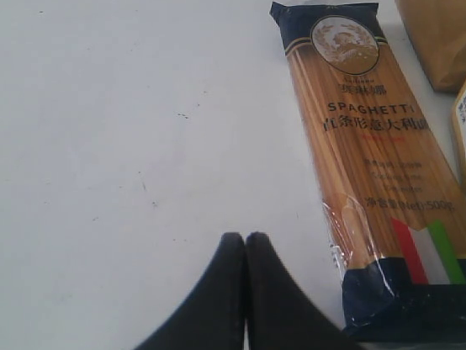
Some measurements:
**Report the horizontal and vertical correction that brings the gripper in line with the spaghetti packet located at column 423, row 280. Use a full sentence.**
You point straight at the spaghetti packet located at column 423, row 280 after moving 69 mm to the right and 29 mm down.

**I need to point straight at the bag located at column 452, row 7. How much left/right, how much up/down? Use a full sentence.**
Pointing the fingers straight at the bag located at column 452, row 7 calls for a shift of 154 mm to the right and 64 mm up.

**Given the gripper's current pointing direction, how far ahead of the fingertips is the bag located at column 452, row 7? Use a full sentence.**
For the fingertips to be even with the bag located at column 452, row 7, the arm must advance 222 mm.

**Robot, how far forward along the approach axis is the spaghetti packet located at column 423, row 280 from your fingertips? Use a full sentence.**
The approach-axis offset between the TCP and the spaghetti packet located at column 423, row 280 is 31 mm.

